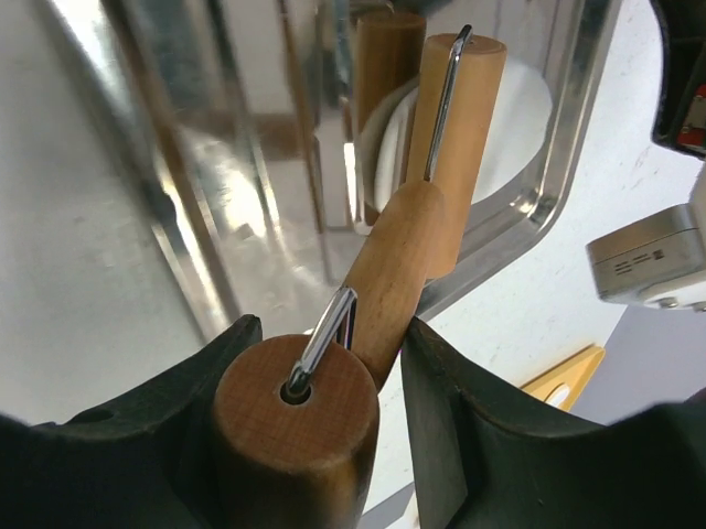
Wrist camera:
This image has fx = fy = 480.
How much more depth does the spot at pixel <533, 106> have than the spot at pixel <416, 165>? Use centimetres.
6.8 cm.
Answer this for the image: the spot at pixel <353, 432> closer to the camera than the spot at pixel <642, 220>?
Yes.
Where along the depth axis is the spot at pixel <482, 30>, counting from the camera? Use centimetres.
21.3 cm.
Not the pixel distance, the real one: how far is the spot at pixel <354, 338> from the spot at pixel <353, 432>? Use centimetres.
4.1 cm.
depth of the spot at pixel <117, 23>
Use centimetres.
12.5 cm.
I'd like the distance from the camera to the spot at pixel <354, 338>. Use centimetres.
12.3 cm.
